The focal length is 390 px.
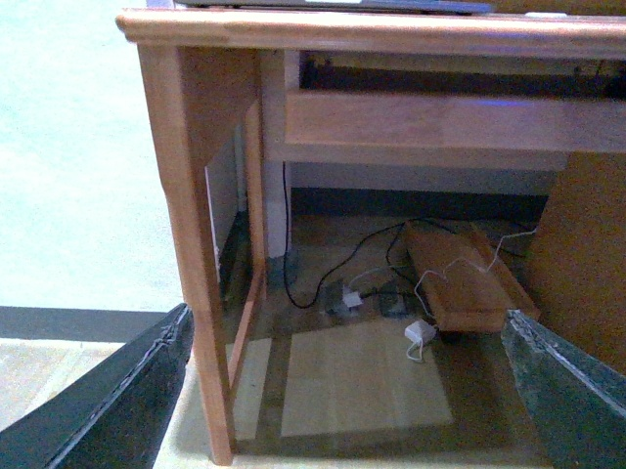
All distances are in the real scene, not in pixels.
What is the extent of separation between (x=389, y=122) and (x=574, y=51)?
163 millimetres

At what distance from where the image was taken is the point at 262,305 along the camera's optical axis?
1144 millimetres

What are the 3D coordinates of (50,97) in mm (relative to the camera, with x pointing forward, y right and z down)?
(649, -440, -240)

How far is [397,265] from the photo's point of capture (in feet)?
4.353

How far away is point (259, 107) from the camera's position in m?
0.851

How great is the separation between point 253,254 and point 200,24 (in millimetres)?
744

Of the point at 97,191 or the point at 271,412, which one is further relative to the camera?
the point at 271,412

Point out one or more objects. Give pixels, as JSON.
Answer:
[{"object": "wooden box", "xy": [460, 279]}]

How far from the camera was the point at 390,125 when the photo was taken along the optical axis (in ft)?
1.190

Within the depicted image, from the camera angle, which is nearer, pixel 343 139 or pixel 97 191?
pixel 343 139

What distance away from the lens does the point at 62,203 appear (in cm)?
75.2

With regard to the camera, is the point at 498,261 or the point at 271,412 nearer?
the point at 271,412

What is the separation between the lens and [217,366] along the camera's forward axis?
585 mm

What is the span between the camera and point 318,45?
0.334 metres

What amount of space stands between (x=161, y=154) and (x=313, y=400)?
68.4 centimetres

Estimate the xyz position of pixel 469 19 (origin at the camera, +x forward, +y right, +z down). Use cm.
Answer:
(32.2, 13.1, -18.4)

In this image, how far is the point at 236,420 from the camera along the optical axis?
845 millimetres

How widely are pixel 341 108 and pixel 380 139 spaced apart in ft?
0.152
